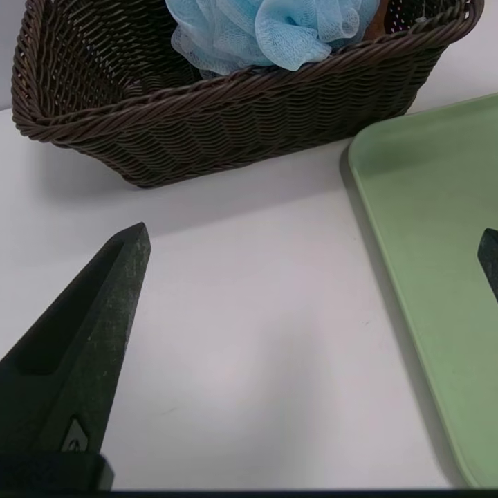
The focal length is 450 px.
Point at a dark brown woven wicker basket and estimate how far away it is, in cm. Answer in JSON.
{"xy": [146, 111], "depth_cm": 25.6}
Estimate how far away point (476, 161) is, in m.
0.320
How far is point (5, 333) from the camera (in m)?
0.307
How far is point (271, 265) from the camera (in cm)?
30.3
